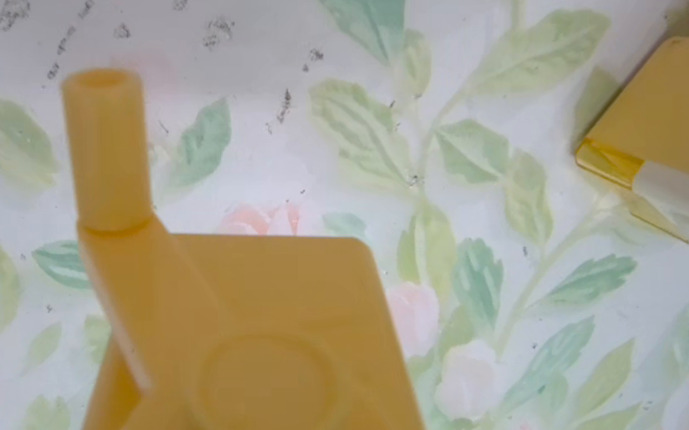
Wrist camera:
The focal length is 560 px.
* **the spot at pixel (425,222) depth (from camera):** 10.0 inches
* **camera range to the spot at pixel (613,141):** 9.7 inches
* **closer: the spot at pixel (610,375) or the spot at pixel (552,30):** The spot at pixel (552,30)
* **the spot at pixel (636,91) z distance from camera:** 9.9 inches
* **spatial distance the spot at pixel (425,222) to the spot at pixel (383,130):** 1.8 inches
